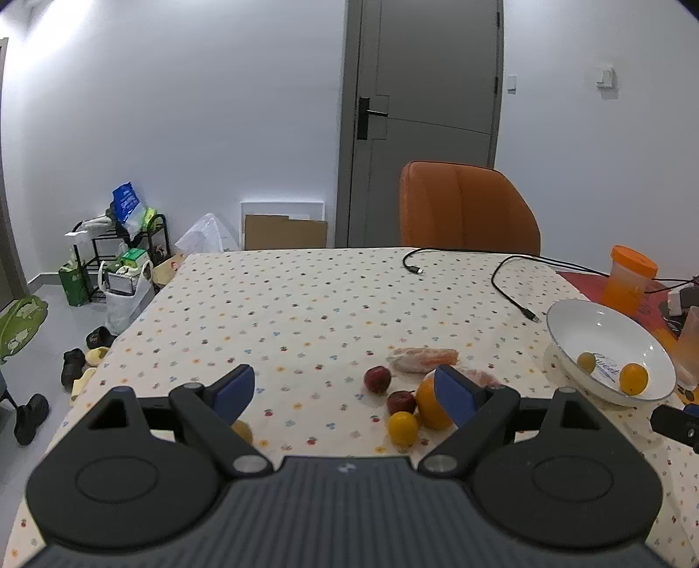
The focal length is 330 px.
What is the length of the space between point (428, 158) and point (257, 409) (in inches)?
67.10

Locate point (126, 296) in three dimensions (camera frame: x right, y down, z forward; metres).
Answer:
(-1.137, 0.018, 1.410)

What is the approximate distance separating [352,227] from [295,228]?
321 millimetres

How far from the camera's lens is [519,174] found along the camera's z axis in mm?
1436

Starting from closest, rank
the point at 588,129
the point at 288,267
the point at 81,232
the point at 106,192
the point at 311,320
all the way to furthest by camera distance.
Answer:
the point at 311,320 < the point at 288,267 < the point at 588,129 < the point at 81,232 < the point at 106,192

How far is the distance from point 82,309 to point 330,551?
230.1 cm

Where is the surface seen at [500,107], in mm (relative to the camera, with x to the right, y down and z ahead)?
(879, -1063, 1496)

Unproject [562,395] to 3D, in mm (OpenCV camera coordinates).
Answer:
(68, 32, 82)

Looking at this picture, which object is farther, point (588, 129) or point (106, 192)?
point (106, 192)

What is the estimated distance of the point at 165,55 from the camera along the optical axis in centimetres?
123.5

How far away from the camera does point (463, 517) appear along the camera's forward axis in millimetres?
43

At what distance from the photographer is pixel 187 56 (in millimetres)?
1262

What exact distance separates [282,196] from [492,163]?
1.225m

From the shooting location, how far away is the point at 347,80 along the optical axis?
4.673 feet

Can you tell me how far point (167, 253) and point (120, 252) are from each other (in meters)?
0.305

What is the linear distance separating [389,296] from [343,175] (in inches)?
54.15

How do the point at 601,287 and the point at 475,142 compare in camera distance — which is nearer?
the point at 601,287

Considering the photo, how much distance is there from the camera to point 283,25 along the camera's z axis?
125.0 centimetres

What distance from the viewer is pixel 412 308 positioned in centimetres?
42.1

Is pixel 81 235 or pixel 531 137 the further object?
pixel 81 235

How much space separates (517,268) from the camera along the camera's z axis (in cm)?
56.7

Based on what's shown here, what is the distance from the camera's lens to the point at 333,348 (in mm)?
345

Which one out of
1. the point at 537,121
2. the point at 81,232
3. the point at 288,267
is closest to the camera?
the point at 288,267
